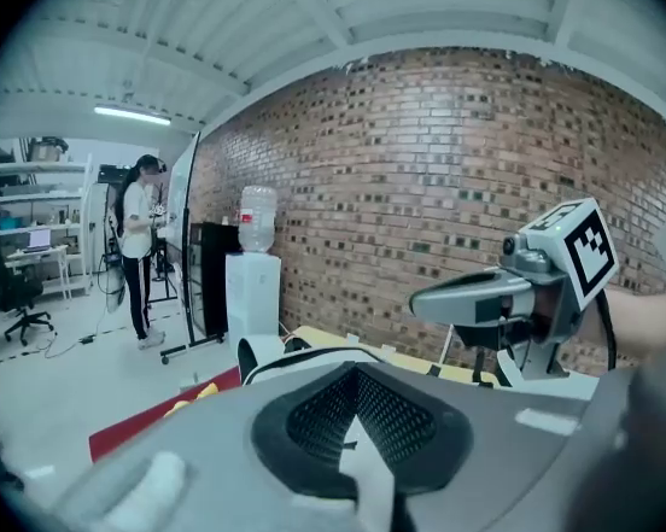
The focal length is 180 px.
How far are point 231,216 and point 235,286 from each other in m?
1.020

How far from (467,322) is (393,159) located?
104.8 centimetres

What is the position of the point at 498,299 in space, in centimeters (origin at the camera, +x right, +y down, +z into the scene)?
(12.8, 2.5, 10.7)

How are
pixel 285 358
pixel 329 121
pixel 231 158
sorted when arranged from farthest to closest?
1. pixel 231 158
2. pixel 329 121
3. pixel 285 358

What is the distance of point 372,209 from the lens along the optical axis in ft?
3.300

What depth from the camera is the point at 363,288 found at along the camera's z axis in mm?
1071

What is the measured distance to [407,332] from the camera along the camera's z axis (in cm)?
94.4

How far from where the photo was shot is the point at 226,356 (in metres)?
1.314

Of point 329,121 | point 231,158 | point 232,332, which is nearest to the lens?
point 329,121

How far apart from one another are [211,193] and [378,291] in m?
2.337

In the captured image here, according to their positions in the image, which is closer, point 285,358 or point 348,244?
point 285,358

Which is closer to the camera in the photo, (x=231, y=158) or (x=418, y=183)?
(x=418, y=183)

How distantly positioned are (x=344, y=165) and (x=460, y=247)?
0.835 meters

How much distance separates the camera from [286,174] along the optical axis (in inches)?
52.50

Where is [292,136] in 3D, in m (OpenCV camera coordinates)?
(-0.336, -1.026, 1.285)

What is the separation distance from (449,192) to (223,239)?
1679 mm

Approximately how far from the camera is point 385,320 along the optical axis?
1.011 m

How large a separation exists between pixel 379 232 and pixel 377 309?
0.452 m

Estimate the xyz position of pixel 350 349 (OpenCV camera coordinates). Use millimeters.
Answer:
(36, 179, 365)

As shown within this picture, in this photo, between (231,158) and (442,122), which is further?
(231,158)

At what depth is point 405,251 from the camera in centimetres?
92.3

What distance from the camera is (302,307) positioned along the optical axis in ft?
4.409

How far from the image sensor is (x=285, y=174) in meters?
1.340
